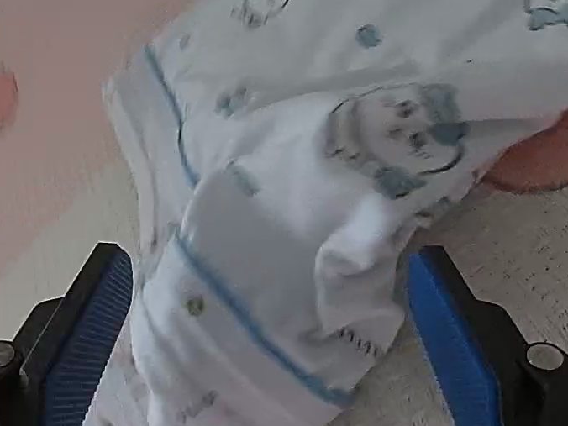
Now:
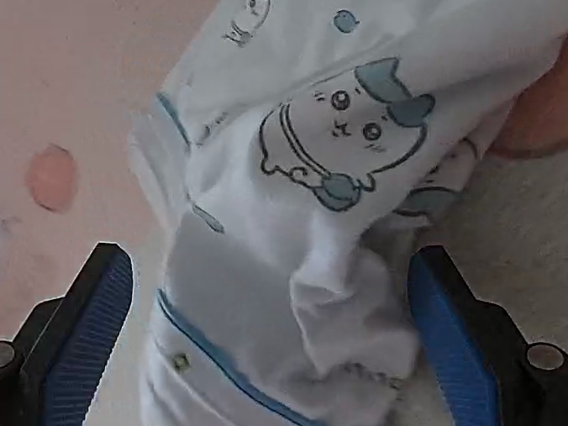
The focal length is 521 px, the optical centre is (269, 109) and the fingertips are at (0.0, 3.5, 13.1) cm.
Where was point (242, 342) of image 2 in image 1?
[259, 296]
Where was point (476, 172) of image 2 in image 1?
[470, 193]
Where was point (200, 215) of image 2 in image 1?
[237, 175]
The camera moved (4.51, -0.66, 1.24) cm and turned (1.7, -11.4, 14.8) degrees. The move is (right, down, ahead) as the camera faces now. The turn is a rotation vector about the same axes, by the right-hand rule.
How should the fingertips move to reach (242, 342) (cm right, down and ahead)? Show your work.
In image 1: (259, 296)
Lens distortion: large, but it mostly cancels out here
Without the rotation = (259, 296) rotated by (-1.7, 11.4, -14.8) degrees = (415, 301)
Parallax in x = 415 - 242 = 173 px
Pixels from centre = 415 - 269 = 146 px
Depth = (focal length * move right - pixels from centre * move ahead) / parallax = (521 * 4.51 - 146 * 1.24) / 173 = (2349.71 - 181.04) / 173 = 2168.67 / 173 = 12.5 cm
Right of the camera: about -0.7 cm
Down from the camera: about 6.0 cm
Offset = (right, down, depth) - fingertips = (-0.7, 6.0, 12.5) - (0.0, 3.5, 13.1) = (-0.7, 2.5, -0.6) cm
Between the fingers? no
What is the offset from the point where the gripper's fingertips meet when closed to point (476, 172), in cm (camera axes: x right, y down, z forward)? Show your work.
In image 1: (470, 193)
Lens distortion: large, but it mostly cancels out here
Without the rotation = (470, 193) rotated by (-1.7, 11.4, -14.8) degrees = (620, 144)
Parallax in x = 620 - 476 = 144 px
Pixels from centre = 620 - 269 = 351 px
Depth = (focal length * move right - pixels from centre * move ahead) / parallax = (521 * 4.51 - 351 * 1.24) / 144 = (2349.71 - 435.24) / 144 = 1914.47 / 144 = 13.3 cm
Right of the camera: about 5.6 cm
Down from the camera: about 1.7 cm
Offset = (right, down, depth) - fingertips = (5.6, 1.7, 13.3) - (0.0, 3.5, 13.1) = (5.6, -1.8, 0.2) cm
Between the fingers? no
